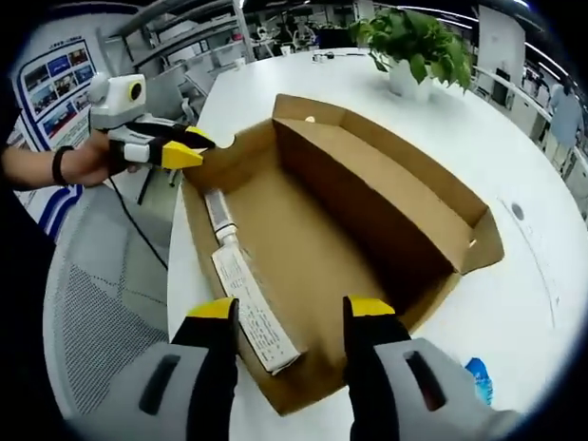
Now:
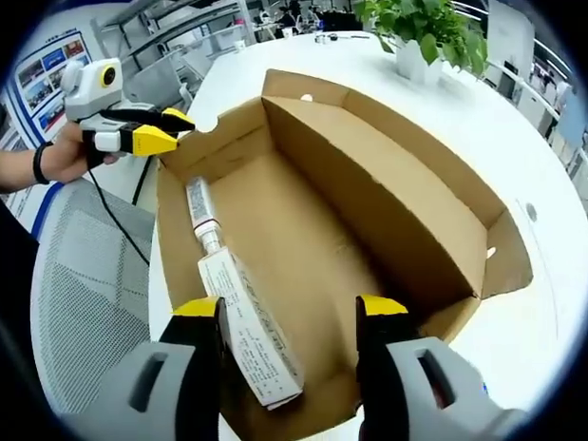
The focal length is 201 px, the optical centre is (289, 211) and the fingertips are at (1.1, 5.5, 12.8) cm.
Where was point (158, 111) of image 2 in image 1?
[181, 128]
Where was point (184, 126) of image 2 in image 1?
[205, 143]
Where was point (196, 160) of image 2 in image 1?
[213, 172]
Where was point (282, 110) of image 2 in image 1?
[291, 130]
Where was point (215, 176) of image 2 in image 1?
[230, 186]
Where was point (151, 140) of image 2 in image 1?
[179, 155]
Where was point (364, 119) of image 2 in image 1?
[360, 137]
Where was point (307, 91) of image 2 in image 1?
[310, 113]
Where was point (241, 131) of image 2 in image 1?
[254, 148]
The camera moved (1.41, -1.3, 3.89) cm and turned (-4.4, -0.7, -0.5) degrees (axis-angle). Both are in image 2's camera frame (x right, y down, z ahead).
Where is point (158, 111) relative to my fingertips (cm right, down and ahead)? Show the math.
Match in image 1: (181, 128)
Lens distortion: too large to triangulate
Depth ≈ 18.1 cm
Right of the camera ≈ -15.8 cm
Down from the camera ≈ -12.0 cm
From the fingertips = (right, down, depth) - fingertips = (-15.8, -12.0, 18.1) - (1.1, 5.5, 12.8) = (-16.9, -17.5, 5.3) cm
Between the fingers? no
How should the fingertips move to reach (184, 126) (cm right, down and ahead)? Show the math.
Match in image 1: (205, 143)
Lens distortion: too large to triangulate
Depth ≈ 19.9 cm
Right of the camera ≈ -12.4 cm
Down from the camera ≈ -10.0 cm
From the fingertips = (right, down, depth) - fingertips = (-12.4, -10.0, 19.9) - (1.1, 5.5, 12.8) = (-13.5, -15.5, 7.1) cm
Between the fingers? no
